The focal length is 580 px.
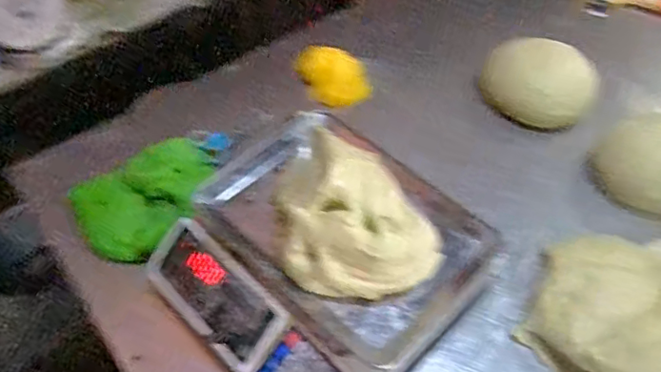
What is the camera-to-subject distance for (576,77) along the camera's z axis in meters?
0.937

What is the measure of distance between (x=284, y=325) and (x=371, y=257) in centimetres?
12.4

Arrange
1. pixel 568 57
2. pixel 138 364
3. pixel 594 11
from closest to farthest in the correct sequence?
1. pixel 138 364
2. pixel 568 57
3. pixel 594 11

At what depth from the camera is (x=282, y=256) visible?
642mm

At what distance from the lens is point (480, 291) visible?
0.719 meters

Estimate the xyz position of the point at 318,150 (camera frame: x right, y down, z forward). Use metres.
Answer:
(-0.014, -0.043, 0.697)

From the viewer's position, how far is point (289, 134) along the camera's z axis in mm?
783

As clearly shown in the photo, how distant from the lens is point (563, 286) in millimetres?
718

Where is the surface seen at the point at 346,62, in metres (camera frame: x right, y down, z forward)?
(0.028, -0.217, 1.021)

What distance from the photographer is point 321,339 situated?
2.065 feet

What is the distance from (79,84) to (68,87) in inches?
0.99

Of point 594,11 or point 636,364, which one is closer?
point 636,364

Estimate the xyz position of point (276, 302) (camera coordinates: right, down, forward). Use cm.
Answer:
(-6.0, 13.0, 64.6)

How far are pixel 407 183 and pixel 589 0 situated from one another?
69.8 centimetres

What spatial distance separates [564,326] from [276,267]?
347 mm

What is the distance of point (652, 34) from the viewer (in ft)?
3.614

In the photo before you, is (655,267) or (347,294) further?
(655,267)

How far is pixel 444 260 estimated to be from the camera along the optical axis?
65.2 cm

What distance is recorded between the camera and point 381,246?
63.2 centimetres

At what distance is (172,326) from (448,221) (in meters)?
0.360

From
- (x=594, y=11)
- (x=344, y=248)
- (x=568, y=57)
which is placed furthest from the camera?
(x=594, y=11)

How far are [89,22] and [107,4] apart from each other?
0.073 metres

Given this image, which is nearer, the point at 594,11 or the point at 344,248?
the point at 344,248
